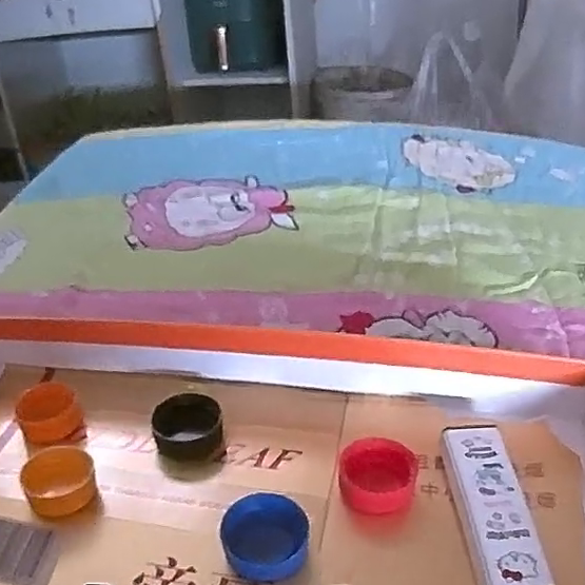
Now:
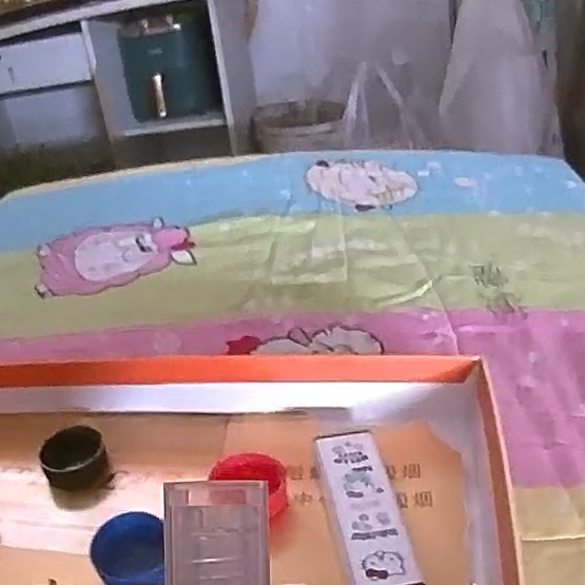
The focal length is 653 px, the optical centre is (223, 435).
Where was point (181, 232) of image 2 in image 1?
[279, 194]
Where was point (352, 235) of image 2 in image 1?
[457, 217]
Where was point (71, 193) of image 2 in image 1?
[154, 141]
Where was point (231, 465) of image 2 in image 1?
[359, 449]
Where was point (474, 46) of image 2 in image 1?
[547, 30]
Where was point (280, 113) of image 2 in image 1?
[342, 76]
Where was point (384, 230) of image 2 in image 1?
[488, 215]
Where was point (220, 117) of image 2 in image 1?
[283, 75]
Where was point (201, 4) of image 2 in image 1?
out of view
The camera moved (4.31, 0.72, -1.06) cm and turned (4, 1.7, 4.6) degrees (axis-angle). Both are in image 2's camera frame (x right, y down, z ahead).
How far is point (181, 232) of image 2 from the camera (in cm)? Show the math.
In image 1: (279, 194)
Lens distortion: too large to triangulate
Estimated depth ≈ 45.1 cm
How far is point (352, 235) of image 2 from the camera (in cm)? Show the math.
In image 1: (457, 217)
Lens distortion: too large to triangulate
Estimated depth ≈ 41.1 cm
